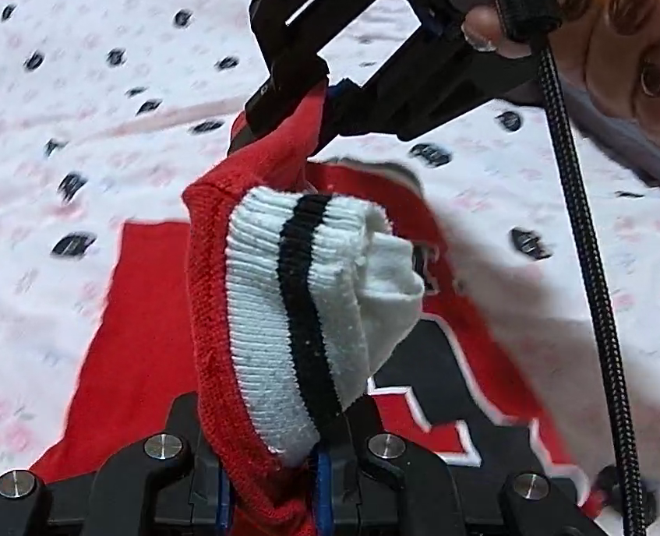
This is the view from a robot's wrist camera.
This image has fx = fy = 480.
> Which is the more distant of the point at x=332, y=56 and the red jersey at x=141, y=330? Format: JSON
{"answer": "point at x=332, y=56"}
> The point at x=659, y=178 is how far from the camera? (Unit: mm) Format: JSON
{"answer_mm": 354}
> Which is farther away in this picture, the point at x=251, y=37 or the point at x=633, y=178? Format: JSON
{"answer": "point at x=251, y=37"}
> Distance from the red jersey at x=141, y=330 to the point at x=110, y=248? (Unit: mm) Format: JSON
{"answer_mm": 98}
